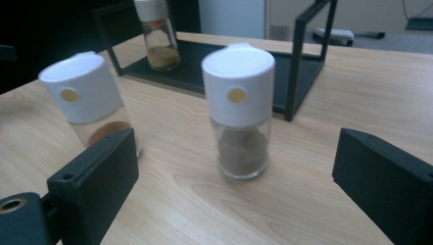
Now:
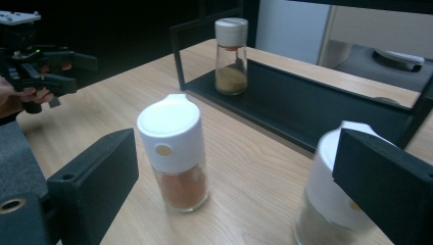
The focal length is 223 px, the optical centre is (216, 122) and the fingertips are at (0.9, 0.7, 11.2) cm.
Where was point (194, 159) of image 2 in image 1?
[109, 105]
